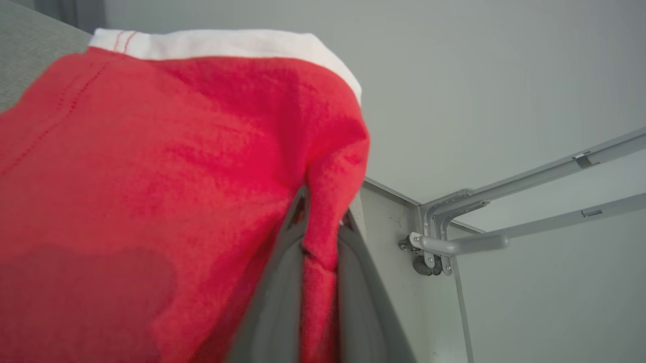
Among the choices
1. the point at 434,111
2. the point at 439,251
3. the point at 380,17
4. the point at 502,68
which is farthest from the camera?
the point at 439,251

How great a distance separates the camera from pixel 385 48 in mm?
448

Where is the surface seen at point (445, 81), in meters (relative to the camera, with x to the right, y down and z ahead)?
(0.256, -0.198, 0.506)

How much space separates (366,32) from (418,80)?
15.6 cm

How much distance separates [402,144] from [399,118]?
9.2cm

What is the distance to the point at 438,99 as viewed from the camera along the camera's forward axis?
1.779 ft

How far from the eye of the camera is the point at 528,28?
40.3 centimetres

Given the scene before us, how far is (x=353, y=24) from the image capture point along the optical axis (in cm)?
41.3

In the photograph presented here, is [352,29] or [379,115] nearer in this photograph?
[352,29]

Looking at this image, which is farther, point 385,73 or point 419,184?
point 419,184

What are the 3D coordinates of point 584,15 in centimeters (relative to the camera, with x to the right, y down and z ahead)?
(39.8, -24.6, 34.6)

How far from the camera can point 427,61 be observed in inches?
18.49

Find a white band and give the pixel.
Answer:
(229, 44)

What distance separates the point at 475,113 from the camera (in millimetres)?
545

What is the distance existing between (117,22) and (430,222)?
2.932ft

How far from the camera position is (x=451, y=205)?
0.755 m

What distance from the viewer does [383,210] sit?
761mm

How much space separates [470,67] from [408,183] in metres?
0.380
